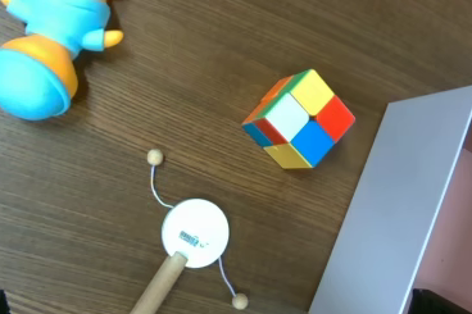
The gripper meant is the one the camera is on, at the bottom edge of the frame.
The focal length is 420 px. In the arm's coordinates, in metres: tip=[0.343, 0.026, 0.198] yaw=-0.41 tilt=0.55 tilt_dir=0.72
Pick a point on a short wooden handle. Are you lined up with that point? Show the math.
Short wooden handle: at (164, 278)
Going straight down, the gripper lands at: (134, 217)
Offset right in the image ≈ 0.021 m
Offset up in the image ≈ -0.042 m
Image right, in the arm's axes = (cos(yaw), sin(yaw)) = (cos(-0.41), sin(-0.41)) = (0.917, -0.399)
Image up, in the arm's axes = (-sin(yaw), cos(yaw)) = (0.399, 0.917)
Move = offset right · image right + offset up · image up = 0.021 · (0.917, -0.399) + (-0.042) · (0.399, 0.917) = (0.002, -0.047) m
New position = tip + move = (0.343, 0.026) + (0.002, -0.047) = (0.345, -0.021) m
Length of the move = √(0.002² + (-0.047)²) = 0.047 m
Lined up (within 0.02 m)? 0.047 ≥ 0.02, so no
